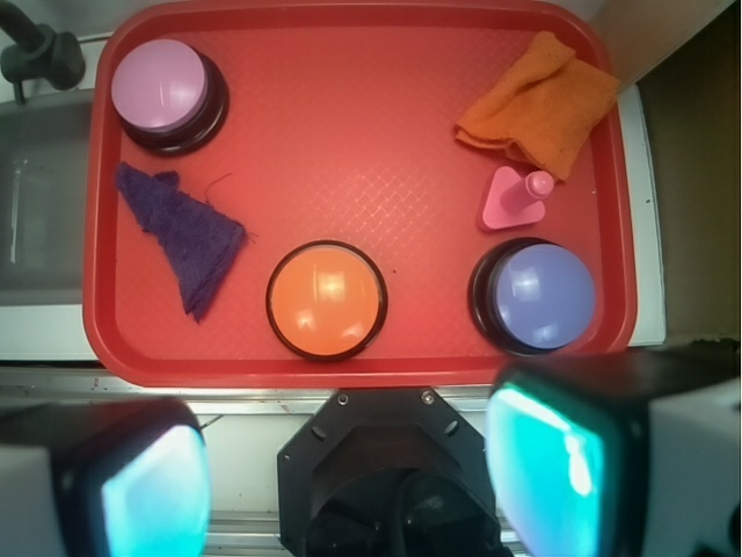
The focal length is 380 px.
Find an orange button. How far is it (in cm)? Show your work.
Position in the image: (326, 299)
Opposite edges: (326, 240), (326, 360)
Apparent size = 360 - 240 = 120 px
Real size: about 7.7 cm
Depth = focal length * real size / apparent size = 380 * 7.7 / 120 = 24.4 cm
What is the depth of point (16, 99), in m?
0.279
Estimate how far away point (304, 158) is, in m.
0.279
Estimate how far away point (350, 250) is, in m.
0.254
